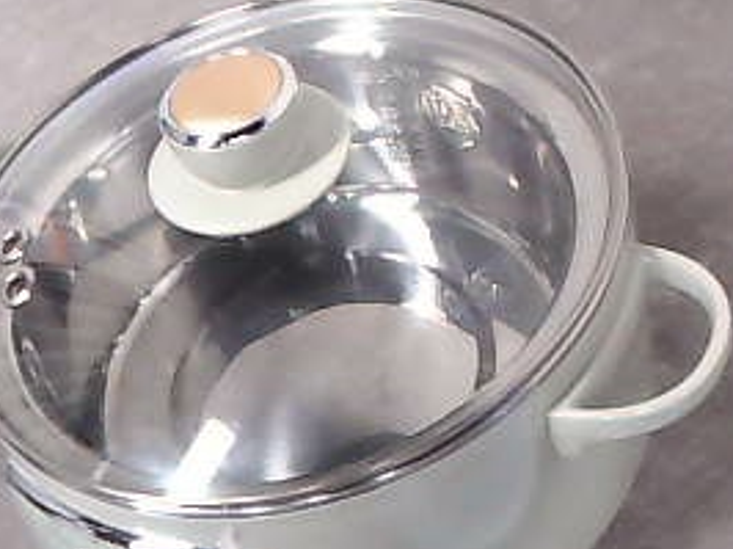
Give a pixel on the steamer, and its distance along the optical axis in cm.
530,470, 38.5 cm
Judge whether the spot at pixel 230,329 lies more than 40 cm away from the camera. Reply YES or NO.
YES.
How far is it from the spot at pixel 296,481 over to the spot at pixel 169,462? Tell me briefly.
Between the spot at pixel 296,481 and the spot at pixel 169,462, the distance is 14.1 cm.
